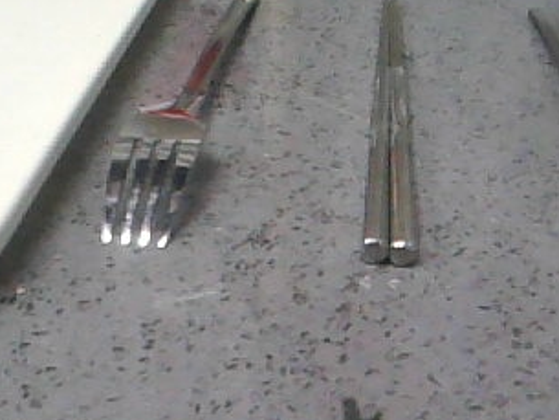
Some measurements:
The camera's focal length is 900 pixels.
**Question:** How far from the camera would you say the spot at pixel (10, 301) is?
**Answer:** Its depth is about 219mm.

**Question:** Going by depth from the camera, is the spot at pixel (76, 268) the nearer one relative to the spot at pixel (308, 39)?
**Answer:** Yes.

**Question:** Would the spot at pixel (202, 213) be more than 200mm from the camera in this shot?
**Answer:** Yes.

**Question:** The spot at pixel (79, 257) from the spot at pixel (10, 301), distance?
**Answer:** I'd say 22mm.

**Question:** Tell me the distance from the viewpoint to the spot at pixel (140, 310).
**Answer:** Approximately 217mm.

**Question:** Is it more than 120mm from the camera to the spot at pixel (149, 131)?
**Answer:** Yes.

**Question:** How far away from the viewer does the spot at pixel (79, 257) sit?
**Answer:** I'd estimate 234mm.

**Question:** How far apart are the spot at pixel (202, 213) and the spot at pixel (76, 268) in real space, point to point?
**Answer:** Around 39mm, point to point.

